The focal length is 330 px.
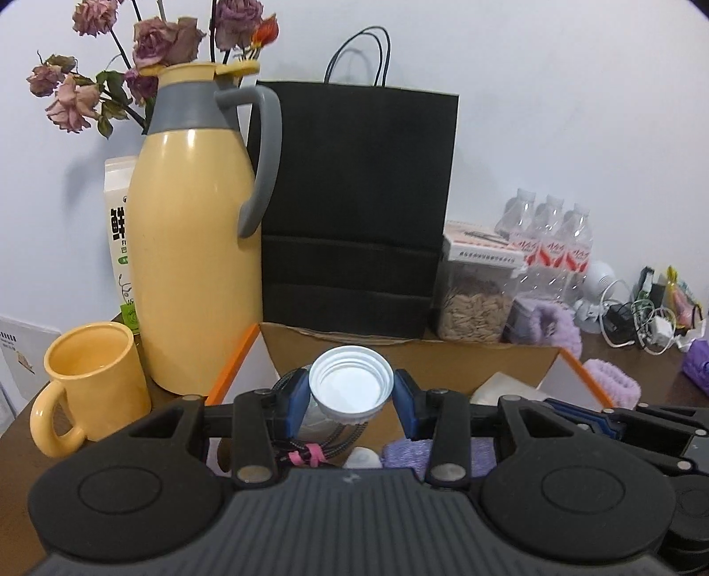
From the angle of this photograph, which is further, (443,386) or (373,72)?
(373,72)

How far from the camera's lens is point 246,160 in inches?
10.56

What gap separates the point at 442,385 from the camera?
329 millimetres

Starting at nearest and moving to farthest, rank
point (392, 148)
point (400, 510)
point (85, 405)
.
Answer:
point (400, 510), point (85, 405), point (392, 148)

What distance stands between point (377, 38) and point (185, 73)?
32.4cm

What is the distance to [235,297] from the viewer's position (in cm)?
28.5

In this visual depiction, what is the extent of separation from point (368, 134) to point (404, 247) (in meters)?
0.15

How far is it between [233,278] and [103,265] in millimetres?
464

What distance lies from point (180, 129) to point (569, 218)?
59.4 centimetres

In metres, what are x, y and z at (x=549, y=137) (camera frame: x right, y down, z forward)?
(0.336, -0.270, 0.445)

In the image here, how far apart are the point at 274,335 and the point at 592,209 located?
0.59 metres

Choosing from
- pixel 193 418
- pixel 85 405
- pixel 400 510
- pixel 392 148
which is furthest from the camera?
pixel 392 148

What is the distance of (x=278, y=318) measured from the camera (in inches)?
17.44

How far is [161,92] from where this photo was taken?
0.21 metres

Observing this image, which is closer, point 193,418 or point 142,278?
point 193,418

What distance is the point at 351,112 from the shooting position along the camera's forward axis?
35.3cm

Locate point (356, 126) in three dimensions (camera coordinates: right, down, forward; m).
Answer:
(0.005, -0.201, 0.359)

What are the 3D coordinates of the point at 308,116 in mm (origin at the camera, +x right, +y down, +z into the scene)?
(-53, -217, 356)

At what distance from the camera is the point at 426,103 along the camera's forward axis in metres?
0.34

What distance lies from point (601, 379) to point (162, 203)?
1.558 ft

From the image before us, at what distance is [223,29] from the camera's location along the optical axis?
0.24 m

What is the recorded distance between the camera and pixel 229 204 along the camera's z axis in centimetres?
25.0

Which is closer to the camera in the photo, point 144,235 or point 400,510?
point 400,510
